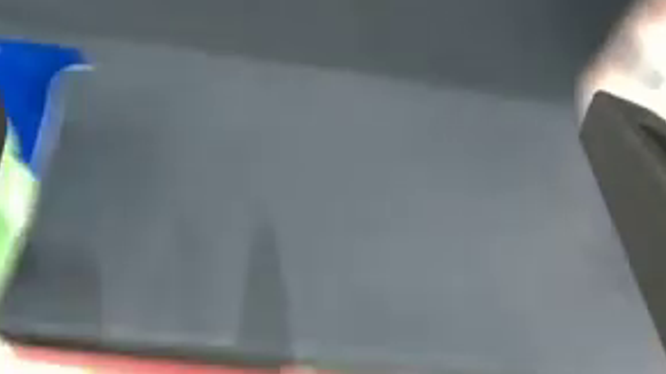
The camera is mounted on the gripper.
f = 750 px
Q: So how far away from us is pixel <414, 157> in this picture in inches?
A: I'd estimate 14.6 inches.
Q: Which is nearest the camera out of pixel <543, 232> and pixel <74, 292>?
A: Going with pixel <74, 292>.
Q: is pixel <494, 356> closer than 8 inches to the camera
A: No.
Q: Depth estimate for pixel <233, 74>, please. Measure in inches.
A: I'd estimate 14.7 inches.
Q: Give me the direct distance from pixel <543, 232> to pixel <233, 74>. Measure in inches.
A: Around 6.6 inches, point to point.
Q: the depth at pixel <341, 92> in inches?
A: It's roughly 14.9 inches from the lens.
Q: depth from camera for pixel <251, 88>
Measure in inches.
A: The camera is 14.6 inches from pixel <251, 88>.
